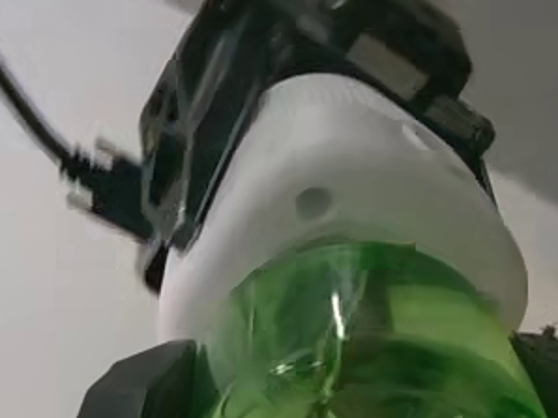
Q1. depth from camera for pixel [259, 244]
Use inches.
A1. 4.2 in

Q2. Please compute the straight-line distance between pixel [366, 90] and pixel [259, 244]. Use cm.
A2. 3.3 cm

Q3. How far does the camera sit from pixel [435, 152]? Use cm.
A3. 10.8 cm

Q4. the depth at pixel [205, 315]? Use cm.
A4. 11.0 cm

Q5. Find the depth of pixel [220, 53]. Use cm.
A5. 14.2 cm

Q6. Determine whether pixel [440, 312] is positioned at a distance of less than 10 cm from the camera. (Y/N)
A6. Y

